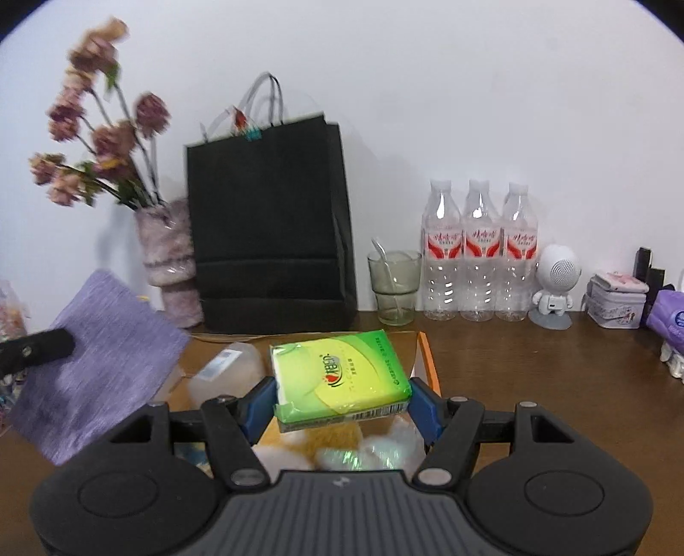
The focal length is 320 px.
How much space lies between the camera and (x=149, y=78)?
1.508 ft

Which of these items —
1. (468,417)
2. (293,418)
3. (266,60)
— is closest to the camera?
(468,417)

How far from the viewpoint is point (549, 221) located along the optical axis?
442 millimetres

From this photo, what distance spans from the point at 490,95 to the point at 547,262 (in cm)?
28.4

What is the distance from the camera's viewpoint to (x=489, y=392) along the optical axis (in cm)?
32.8

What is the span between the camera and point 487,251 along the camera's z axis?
0.439 metres

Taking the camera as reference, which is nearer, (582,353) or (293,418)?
(293,418)

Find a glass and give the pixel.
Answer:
(393, 287)

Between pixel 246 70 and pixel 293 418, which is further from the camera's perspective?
pixel 246 70

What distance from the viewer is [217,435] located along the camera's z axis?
0.234 feet

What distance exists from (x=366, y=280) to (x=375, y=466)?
0.397 meters

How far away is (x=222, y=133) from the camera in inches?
18.86

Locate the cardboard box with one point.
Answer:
(423, 355)

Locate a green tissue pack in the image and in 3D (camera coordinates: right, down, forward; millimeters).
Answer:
(340, 377), at (-1, 28, 129)

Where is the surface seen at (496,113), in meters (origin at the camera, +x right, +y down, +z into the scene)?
(0.245, -0.310, 0.394)

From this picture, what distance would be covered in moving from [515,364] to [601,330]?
0.224 meters

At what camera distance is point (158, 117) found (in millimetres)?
345

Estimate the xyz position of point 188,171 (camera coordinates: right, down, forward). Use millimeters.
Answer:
(-248, -219, 432)

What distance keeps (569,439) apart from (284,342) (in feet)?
1.033

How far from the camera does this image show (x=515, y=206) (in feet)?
1.373

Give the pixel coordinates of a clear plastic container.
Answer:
[227,370]

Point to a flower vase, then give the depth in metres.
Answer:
(169, 261), 0.494 metres

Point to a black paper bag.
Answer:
[269, 223]
